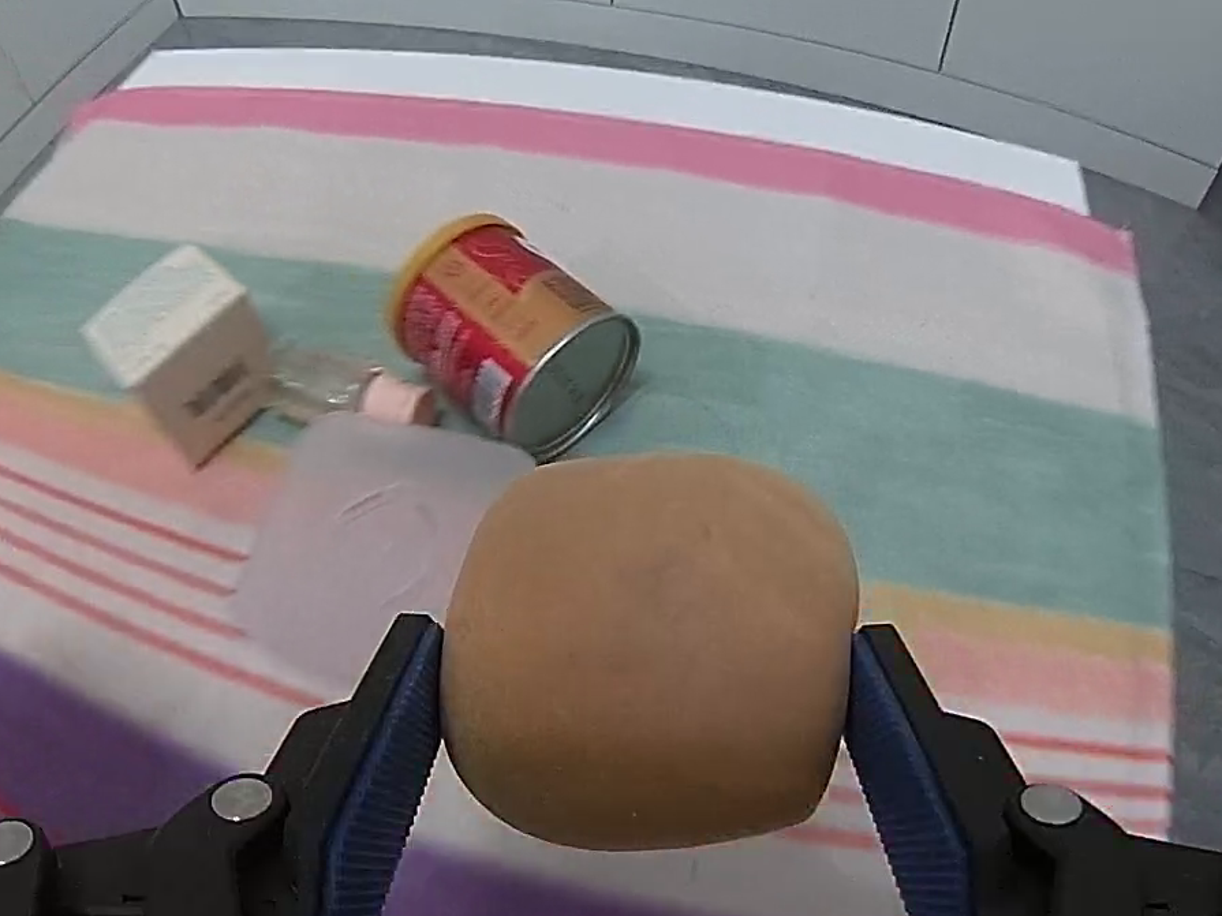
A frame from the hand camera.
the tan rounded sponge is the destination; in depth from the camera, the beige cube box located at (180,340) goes closer
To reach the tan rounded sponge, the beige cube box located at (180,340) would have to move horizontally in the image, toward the right.
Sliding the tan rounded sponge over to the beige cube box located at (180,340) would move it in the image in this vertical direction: up.
